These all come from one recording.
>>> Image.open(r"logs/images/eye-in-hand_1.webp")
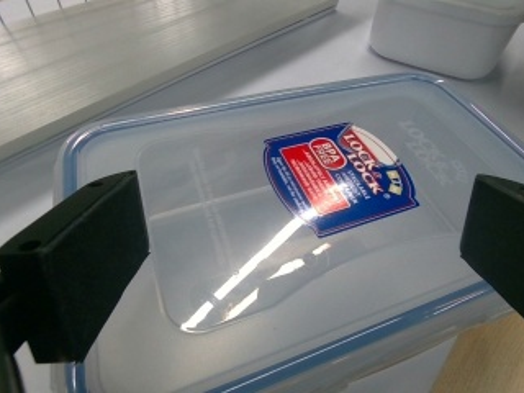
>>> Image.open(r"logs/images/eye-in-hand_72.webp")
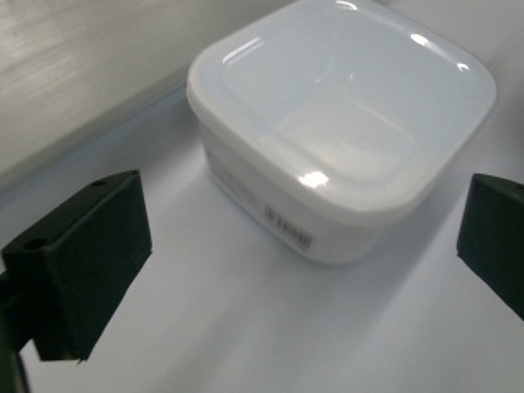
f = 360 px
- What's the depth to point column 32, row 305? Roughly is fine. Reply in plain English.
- The camera sees point column 32, row 305 at a depth of 7 centimeters.
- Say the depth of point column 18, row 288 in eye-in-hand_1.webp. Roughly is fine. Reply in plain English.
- Seen from the camera, point column 18, row 288 in eye-in-hand_1.webp lies at a depth of 7 centimeters.
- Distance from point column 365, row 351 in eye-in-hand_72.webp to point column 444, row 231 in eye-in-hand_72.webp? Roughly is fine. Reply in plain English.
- Between point column 444, row 231 in eye-in-hand_72.webp and point column 365, row 351 in eye-in-hand_72.webp, the distance is 8 centimeters.
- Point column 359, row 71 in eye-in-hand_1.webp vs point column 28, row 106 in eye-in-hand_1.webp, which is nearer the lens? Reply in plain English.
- Of point column 359, row 71 in eye-in-hand_1.webp and point column 28, row 106 in eye-in-hand_1.webp, the one in front from the camera's view is point column 28, row 106 in eye-in-hand_1.webp.
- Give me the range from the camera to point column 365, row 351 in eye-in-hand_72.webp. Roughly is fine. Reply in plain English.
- The scene depth at point column 365, row 351 in eye-in-hand_72.webp is 16 centimeters.
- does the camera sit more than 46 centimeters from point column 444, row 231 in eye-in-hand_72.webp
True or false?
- false
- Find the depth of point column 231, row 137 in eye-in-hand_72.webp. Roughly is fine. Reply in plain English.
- The camera sees point column 231, row 137 in eye-in-hand_72.webp at a depth of 14 centimeters.
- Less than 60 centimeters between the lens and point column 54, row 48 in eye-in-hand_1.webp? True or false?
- true
